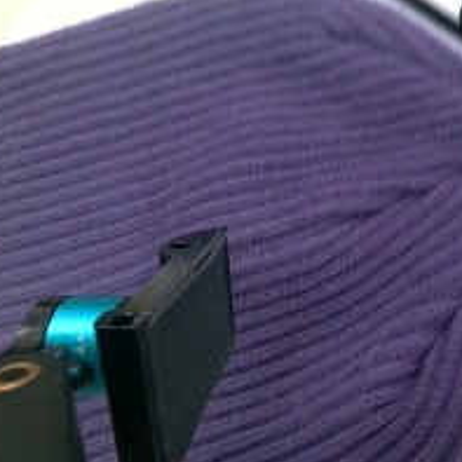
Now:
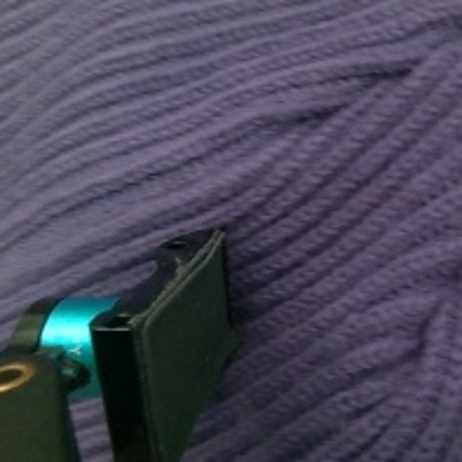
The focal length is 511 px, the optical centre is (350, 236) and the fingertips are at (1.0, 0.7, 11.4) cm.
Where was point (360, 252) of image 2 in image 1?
[387, 304]
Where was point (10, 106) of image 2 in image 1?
[161, 186]
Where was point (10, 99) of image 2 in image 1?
[162, 181]
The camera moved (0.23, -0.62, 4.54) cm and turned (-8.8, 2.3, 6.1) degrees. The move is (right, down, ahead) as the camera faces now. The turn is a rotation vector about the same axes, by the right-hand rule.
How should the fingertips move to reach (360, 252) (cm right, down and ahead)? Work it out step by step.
In image 1: (387, 304)
Lens distortion: small
Without the rotation = (387, 304) rotated by (8.8, -2.3, -6.1) degrees = (369, 222)
Disparity in y = 222 - 252 = -30 px
Pixels from centre = 222 - 236 = -14 px
Depth = (focal length · move down - pixels from centre · move ahead) / disparity = (511 · (-0.62) - (-14) · 4.54) / (-30) = (-316.82 - (-63.56)) / (-30) = -253.26 / (-30) = 8.4 cm
Right of the camera = (x - centre x) · depth / focal length = (360 - 350) · 8.4 / 511 = 0.2 cm
Down from the camera = (y - centre y) · depth / focal length = (252 - 236) · 8.4 / 511 = 0.3 cm
Offset = (right, down, depth) - fingertips = (0.2, 0.3, 8.4) - (1.0, 0.7, 11.4) = (-0.8, -0.4, -3.0) cm
Between the fingers? maybe
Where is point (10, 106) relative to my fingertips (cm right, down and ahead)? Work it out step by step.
In image 1: (161, 186)
Lens distortion: small
Without the rotation = (161, 186) rotated by (8.8, -2.3, -6.1) degrees = (124, 126)
Disparity in x = 124 - 10 = 114 px
Pixels from centre = 124 - 350 = -226 px
Depth = (focal length · move right - pixels from centre · move ahead) / disparity = (511 · 0.23 - (-226) · 4.54) / 114 = (117.53 - (-1026.04)) / 114 = 1143.57 / 114 = 10.0 cm
Right of the camera = (x - centre x) · depth / focal length = (10 - 350) · 10.0 / 511 = -6.7 cm
Down from the camera = (y - centre y) · depth / focal length = (106 - 236) · 10.0 / 511 = -2.5 cm
Offset = (right, down, depth) - fingertips = (-6.7, -2.5, 10.0) - (1.0, 0.7, 11.4) = (-7.7, -3.2, -1.4) cm
Between the fingers? no
